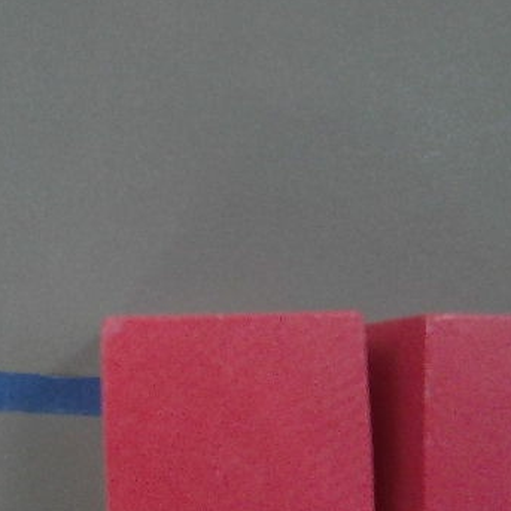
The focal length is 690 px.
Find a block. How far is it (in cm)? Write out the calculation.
Location: (237, 420)
Edges: (106, 454), (369, 446)
Size in pixels = sqrt((369 - 106)^2 + (454 - 446)^2) = 263 px
Actual size ≈ 4.8 cm
Depth = focal length * actual size / size in pixels = 690 * 4.8 / 263 = 12.6 cm
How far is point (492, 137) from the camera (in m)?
0.183
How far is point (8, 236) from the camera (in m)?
0.177
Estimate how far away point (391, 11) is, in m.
0.183
